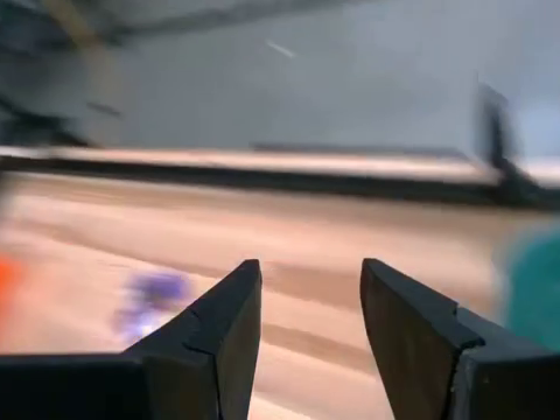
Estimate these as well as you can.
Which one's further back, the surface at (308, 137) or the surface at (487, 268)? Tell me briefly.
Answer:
The surface at (308, 137), I'd say.
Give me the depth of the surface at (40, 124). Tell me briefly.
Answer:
2368 mm.
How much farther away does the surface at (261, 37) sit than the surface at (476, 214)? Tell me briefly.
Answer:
1521 mm.
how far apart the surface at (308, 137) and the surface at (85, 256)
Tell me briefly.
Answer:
Roughly 1110 mm in a straight line.
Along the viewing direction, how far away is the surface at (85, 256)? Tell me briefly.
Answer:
477 mm, roughly.
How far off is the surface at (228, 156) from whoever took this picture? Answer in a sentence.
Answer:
It's about 426 mm away.
